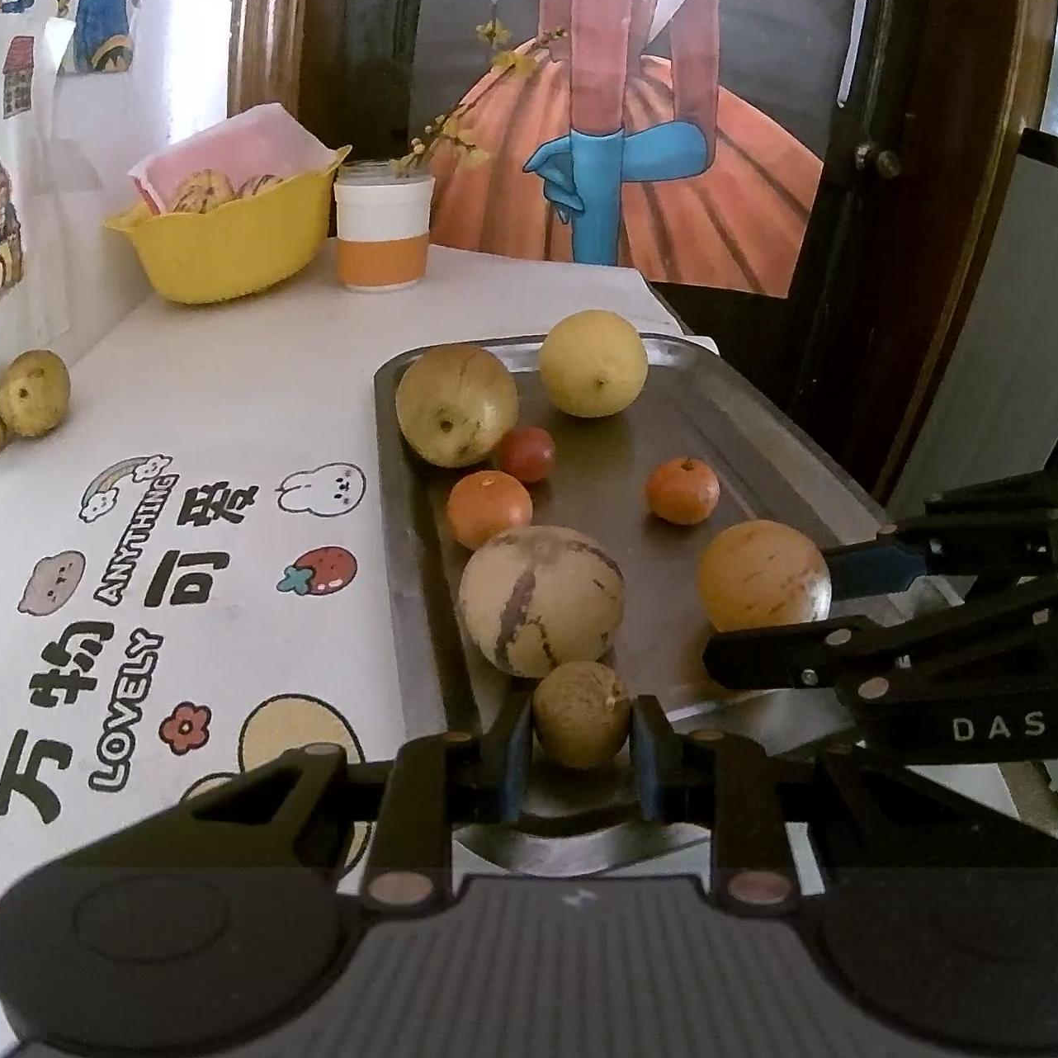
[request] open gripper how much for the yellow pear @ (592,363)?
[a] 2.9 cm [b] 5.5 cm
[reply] b
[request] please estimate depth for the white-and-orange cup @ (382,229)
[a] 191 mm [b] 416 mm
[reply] b
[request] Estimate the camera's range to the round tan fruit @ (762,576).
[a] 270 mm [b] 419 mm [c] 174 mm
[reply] c
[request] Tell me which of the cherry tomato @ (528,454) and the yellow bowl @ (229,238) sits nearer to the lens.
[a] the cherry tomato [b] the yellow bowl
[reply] a
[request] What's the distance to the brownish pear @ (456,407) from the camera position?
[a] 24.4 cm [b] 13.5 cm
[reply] a
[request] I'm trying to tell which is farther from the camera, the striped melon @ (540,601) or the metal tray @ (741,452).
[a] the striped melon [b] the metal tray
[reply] b
